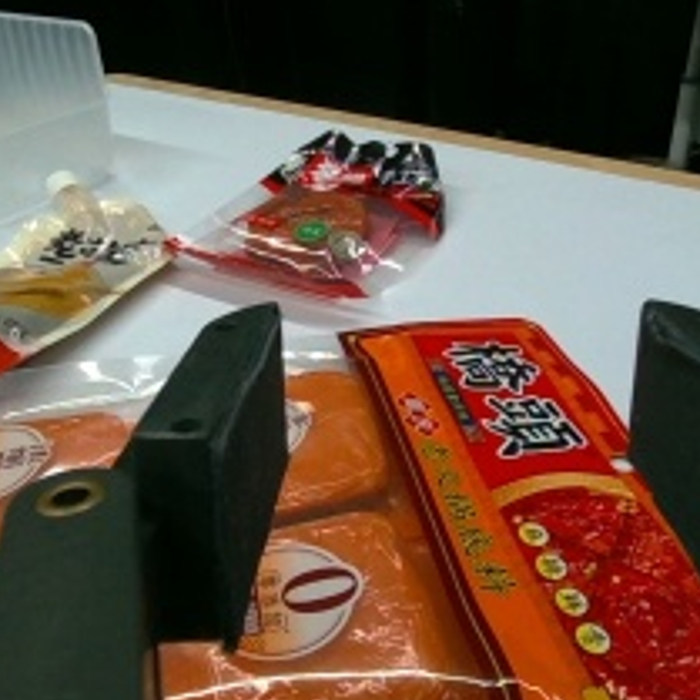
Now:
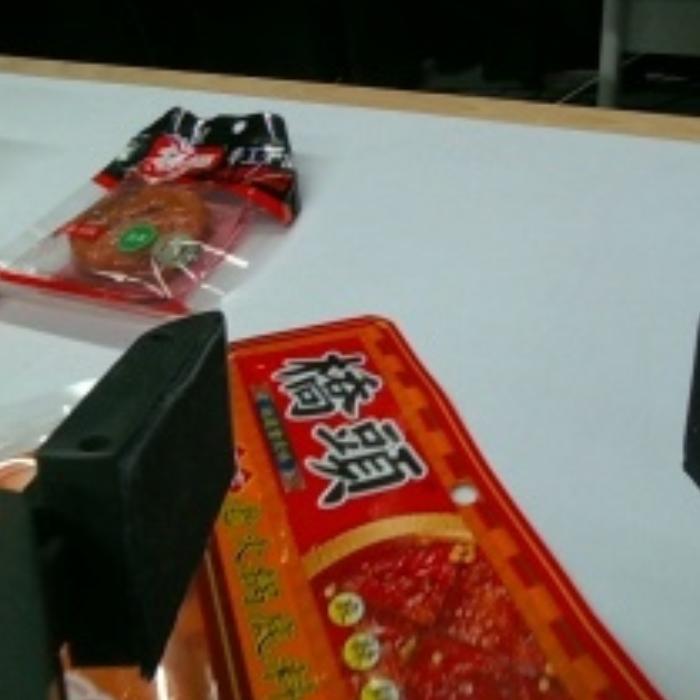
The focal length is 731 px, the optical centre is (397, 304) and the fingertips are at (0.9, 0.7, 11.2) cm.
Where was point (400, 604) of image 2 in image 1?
[579, 536]
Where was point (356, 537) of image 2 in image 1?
[534, 483]
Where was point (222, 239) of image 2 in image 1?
[378, 244]
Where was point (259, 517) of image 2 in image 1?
[451, 456]
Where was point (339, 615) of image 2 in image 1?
[528, 538]
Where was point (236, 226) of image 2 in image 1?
[390, 234]
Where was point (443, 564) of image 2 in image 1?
[612, 512]
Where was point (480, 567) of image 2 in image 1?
[644, 518]
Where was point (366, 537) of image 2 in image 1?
[543, 484]
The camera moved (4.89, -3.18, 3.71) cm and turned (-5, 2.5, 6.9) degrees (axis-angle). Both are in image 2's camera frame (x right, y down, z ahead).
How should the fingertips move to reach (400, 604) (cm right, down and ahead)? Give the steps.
Same point in image 1: (579, 536)
Lens distortion: small
Without the rotation = (579, 536) rotated by (5, -2.5, -6.9) degrees = (564, 445)
Parallax in x = 564 - 400 = 164 px
Pixels from centre = 564 - 397 = 167 px
Depth = (focal length * move right - pixels from centre * move ahead) / parallax = (731 * 4.89 - 167 * 3.71) / 164 = (3574.59 - 619.57) / 164 = 2955.02 / 164 = 18.0 cm
Right of the camera = (x - centre x) * depth / focal length = (400 - 397) * 18.0 / 731 = 0.1 cm
Down from the camera = (y - centre y) * depth / focal length = (604 - 304) * 18.0 / 731 = 7.4 cm
From the fingertips = (right, down, depth) - fingertips = (0.1, 7.4, 18.0) - (0.9, 0.7, 11.2) = (-0.8, 6.7, 6.8) cm
Between the fingers? no
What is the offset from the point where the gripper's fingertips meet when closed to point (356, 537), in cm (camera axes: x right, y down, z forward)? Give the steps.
Same point in image 1: (534, 483)
Lens distortion: small
Without the rotation = (534, 483) rotated by (5, -2.5, -6.9) degrees = (516, 400)
Parallax in x = 516 - 356 = 160 px
Pixels from centre = 516 - 397 = 119 px
Depth = (focal length * move right - pixels from centre * move ahead) / parallax = (731 * 4.89 - 119 * 3.71) / 160 = (3574.59 - 441.49) / 160 = 3133.1 / 160 = 19.6 cm
Right of the camera = (x - centre x) * depth / focal length = (356 - 397) * 19.6 / 731 = -1.1 cm
Down from the camera = (y - centre y) * depth / focal length = (537 - 304) * 19.6 / 731 = 6.2 cm
From the fingertips = (right, down, depth) - fingertips = (-1.1, 6.2, 19.6) - (0.9, 0.7, 11.2) = (-2.0, 5.5, 8.4) cm
Between the fingers? no
